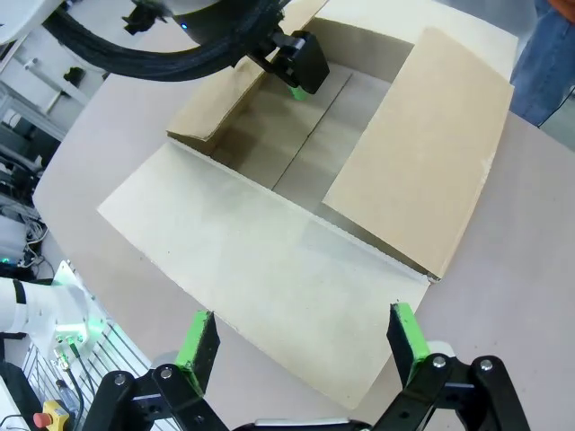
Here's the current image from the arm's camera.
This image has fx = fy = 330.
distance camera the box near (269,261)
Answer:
0.289 meters.
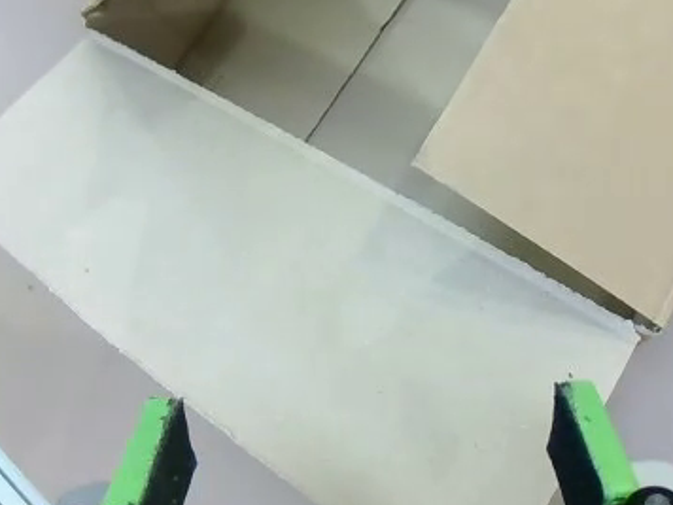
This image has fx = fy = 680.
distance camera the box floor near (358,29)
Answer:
0.443 meters.
